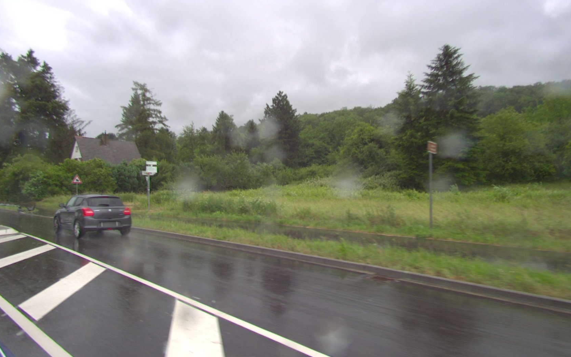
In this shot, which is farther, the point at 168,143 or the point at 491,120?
the point at 168,143

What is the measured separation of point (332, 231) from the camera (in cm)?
1263

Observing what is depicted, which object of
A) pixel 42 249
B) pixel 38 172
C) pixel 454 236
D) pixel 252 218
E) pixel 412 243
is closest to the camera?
pixel 42 249

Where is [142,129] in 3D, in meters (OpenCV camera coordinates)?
(-26.52, -8.73, 62.03)

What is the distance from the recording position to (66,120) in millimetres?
52539

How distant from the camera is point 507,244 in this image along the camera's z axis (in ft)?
29.5

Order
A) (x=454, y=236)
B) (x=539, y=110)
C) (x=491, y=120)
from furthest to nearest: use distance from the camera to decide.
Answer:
1. (x=539, y=110)
2. (x=491, y=120)
3. (x=454, y=236)

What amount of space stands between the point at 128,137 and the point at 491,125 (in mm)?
58497

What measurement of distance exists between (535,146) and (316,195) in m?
27.4

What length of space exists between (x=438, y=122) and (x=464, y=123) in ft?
12.0

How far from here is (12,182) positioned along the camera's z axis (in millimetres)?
35661

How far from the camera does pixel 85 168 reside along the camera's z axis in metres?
38.5

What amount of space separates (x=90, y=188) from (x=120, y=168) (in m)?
4.58

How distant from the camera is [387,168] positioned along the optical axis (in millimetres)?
47815

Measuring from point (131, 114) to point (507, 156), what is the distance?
222ft

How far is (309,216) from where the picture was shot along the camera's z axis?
14964 millimetres

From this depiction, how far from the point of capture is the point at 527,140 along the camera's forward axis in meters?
40.7

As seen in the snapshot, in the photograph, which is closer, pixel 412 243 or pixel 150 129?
pixel 412 243

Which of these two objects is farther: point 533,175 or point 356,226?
point 533,175

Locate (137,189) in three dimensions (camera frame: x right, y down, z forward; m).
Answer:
(-19.02, 1.32, 42.63)

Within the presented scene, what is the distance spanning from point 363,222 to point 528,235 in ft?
16.4

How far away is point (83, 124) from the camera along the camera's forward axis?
191 ft

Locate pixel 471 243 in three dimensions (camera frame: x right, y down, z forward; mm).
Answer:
(5046, 1710, 9458)
